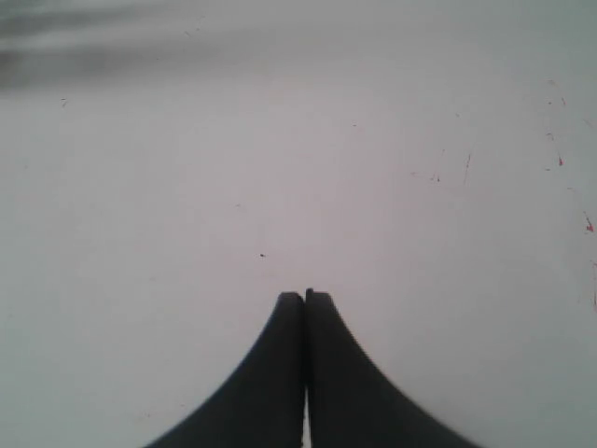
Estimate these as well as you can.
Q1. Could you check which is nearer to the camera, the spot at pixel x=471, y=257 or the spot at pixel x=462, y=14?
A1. The spot at pixel x=471, y=257

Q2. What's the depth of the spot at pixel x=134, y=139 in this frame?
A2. 415 millimetres

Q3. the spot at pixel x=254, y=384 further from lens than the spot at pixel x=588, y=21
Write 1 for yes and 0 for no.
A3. 0

